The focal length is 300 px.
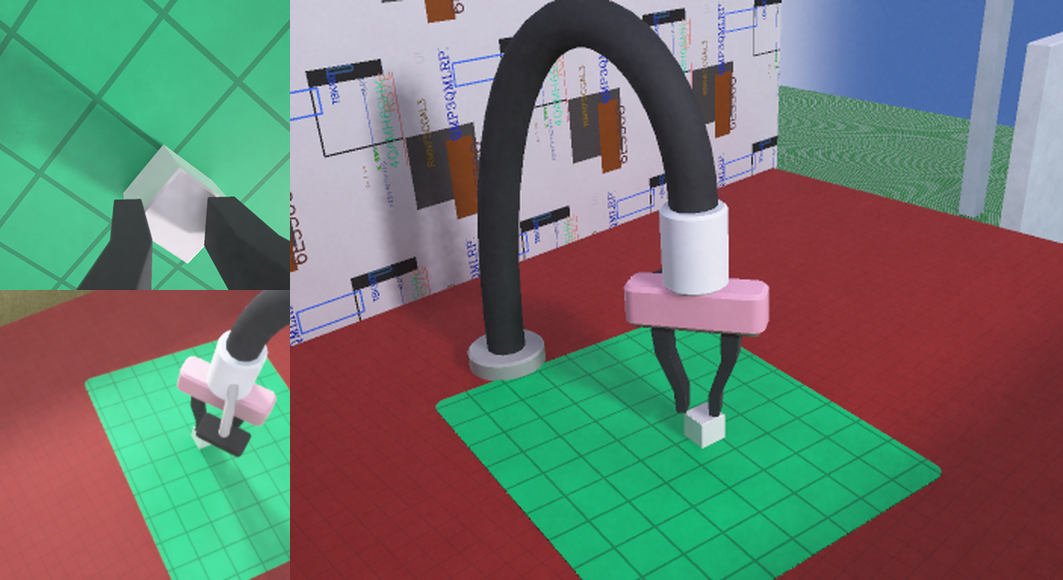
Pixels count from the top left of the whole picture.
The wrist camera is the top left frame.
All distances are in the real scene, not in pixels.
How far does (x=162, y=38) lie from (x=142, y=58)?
1.1 centimetres

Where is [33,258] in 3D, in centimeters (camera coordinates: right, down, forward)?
(-5.6, 5.7, 14.3)

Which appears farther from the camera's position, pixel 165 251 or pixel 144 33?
pixel 165 251

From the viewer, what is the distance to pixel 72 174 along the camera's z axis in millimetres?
133

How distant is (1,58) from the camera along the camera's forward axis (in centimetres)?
11.4

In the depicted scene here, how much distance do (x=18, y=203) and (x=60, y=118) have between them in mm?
46

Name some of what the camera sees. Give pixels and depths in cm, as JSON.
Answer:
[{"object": "cube", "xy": [174, 202], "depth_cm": 11.2}]

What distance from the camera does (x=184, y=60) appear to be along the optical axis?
0.126 m

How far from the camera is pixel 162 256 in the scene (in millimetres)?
154

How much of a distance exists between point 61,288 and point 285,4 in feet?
0.543

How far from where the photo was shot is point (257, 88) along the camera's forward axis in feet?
0.443

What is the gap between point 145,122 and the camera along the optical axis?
132mm

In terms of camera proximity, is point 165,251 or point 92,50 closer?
point 92,50

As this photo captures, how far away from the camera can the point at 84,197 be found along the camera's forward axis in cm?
13.8

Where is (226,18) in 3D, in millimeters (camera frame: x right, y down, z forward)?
(32, -50, 124)

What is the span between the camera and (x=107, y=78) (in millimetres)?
123

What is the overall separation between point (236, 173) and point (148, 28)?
3.02 inches
